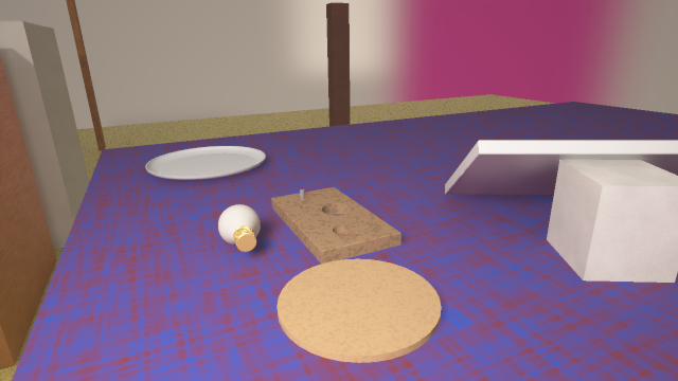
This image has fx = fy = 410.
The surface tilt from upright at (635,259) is 0 deg.
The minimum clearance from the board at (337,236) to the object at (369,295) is 0.5 cm.
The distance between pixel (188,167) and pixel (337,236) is 27.7 cm.
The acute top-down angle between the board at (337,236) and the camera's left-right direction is 65 deg.
